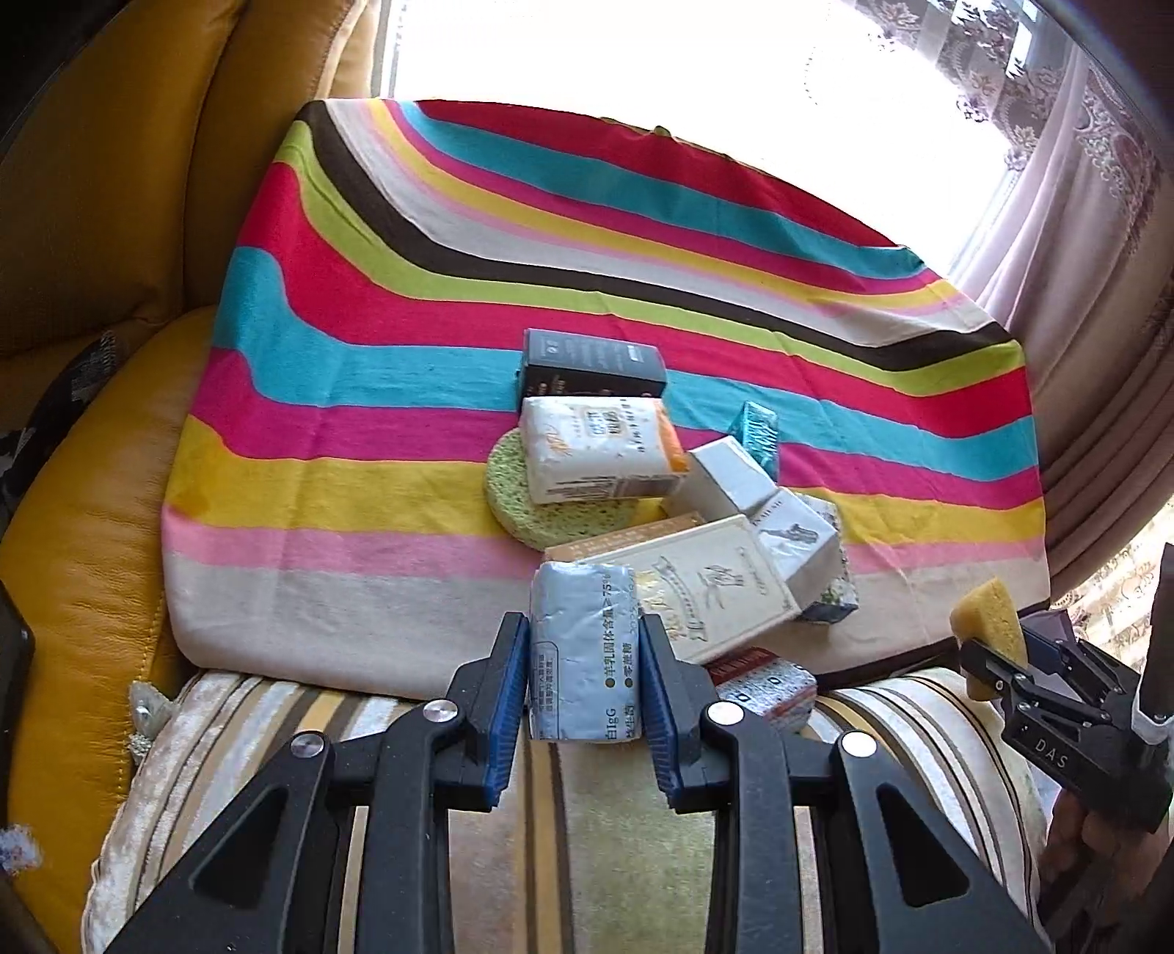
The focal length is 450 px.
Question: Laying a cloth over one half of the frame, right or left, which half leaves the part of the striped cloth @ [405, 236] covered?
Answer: Left.

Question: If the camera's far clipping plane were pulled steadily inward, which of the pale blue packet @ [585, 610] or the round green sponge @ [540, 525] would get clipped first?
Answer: The round green sponge.

